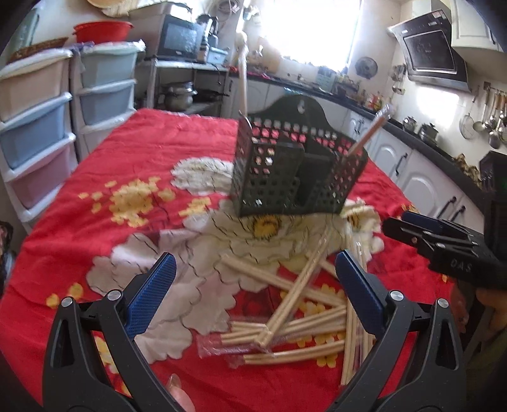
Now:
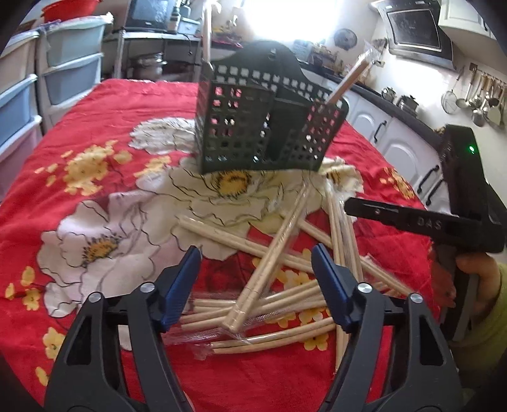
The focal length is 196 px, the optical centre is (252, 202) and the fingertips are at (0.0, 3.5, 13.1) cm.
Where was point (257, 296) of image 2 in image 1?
[283, 321]
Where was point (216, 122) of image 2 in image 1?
[253, 175]
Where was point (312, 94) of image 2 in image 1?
[336, 142]
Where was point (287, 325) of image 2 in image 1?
[304, 345]
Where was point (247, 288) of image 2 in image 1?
[275, 314]
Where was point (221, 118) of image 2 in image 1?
[258, 171]
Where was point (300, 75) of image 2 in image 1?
[326, 125]
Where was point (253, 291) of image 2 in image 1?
[280, 316]
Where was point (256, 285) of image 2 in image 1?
[282, 312]
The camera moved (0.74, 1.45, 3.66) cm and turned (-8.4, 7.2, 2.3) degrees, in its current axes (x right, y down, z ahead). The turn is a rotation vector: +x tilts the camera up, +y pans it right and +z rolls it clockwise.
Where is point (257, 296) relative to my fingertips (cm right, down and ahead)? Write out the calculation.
Match in image 1: (283, 321)
Lens distortion: too large to triangulate
Estimated depth ≈ 11.8 cm
Right of the camera ≈ 0.3 cm
Down from the camera ≈ 6.2 cm
From the fingertips = (right, down, depth) - fingertips = (0.3, 6.2, 11.8) - (0.0, 3.5, 13.1) = (0.3, 2.7, -1.3) cm
Would closing now pinch that exact spot? no
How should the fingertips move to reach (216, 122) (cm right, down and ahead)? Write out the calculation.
Match in image 1: (253, 175)
Lens distortion: too large to triangulate
Estimated depth ≈ 17.2 cm
Right of the camera ≈ -3.4 cm
Down from the camera ≈ -7.5 cm
From the fingertips = (right, down, depth) - fingertips = (-3.4, -7.5, 17.2) - (0.0, 3.5, 13.1) = (-3.4, -11.0, 4.1) cm
Would closing now pinch that exact spot? no
